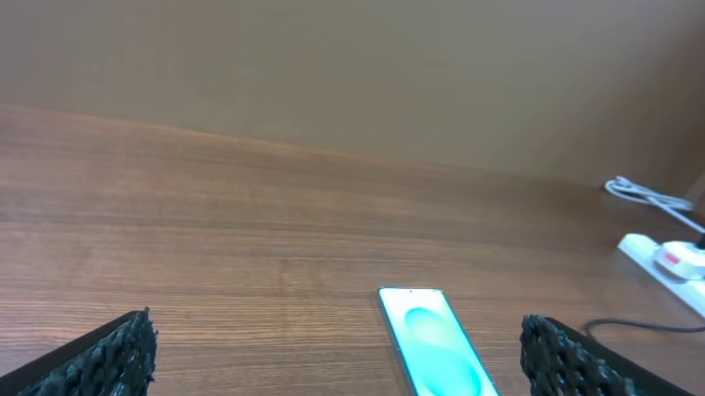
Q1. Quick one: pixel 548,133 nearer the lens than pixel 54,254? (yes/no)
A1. no

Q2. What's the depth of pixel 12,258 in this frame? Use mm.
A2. 305mm

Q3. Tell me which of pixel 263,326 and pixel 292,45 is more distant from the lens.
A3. pixel 292,45

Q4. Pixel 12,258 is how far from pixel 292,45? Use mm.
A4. 408mm

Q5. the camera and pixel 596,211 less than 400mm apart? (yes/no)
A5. no

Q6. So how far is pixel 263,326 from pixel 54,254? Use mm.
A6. 184mm

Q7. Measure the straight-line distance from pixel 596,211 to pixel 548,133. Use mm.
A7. 171mm

